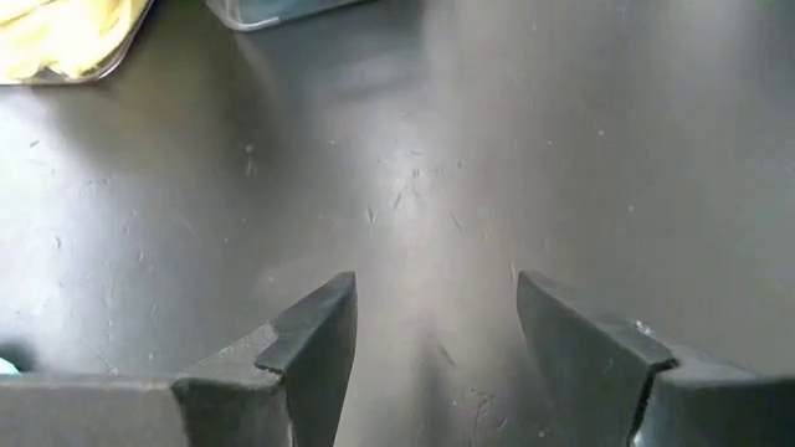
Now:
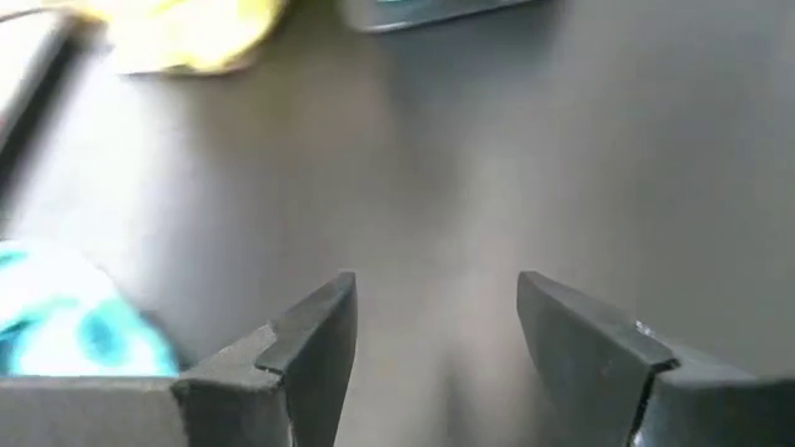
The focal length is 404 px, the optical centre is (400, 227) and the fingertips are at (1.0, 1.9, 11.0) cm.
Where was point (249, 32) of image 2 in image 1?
[112, 37]
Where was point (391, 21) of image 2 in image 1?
[265, 17]
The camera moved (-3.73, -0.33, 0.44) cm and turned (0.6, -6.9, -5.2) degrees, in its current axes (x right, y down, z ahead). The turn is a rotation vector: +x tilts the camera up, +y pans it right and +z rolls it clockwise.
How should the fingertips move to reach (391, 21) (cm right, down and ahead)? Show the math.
Match in image 1: (265, 17)
Lens distortion: small
With the camera's turn undone = (265, 17) rotated by (-0.6, 6.9, 5.2) degrees = (336, 20)
Parallax in x = 336 - 391 = -55 px
Pixels from centre = 336 - 400 = -64 px
Depth = (focal length * move right - pixels from centre * move ahead) / parallax = (404 * (-3.73) - (-64) * 0.44) / (-55) = (-1506.92 - (-28.16)) / (-55) = -1478.76 / (-55) = 26.9 cm
Right of the camera = (x - centre x) * depth / focal length = (391 - 400) * 26.9 / 404 = -0.6 cm
Down from the camera = (y - centre y) * depth / focal length = (21 - 227) * 26.9 / 404 = -13.7 cm
Offset = (right, down, depth) - fingertips = (-0.6, -13.7, 26.9) - (1.0, 1.9, 11.0) = (-1.6, -15.6, 15.9) cm
Would closing now pinch that exact spot? no
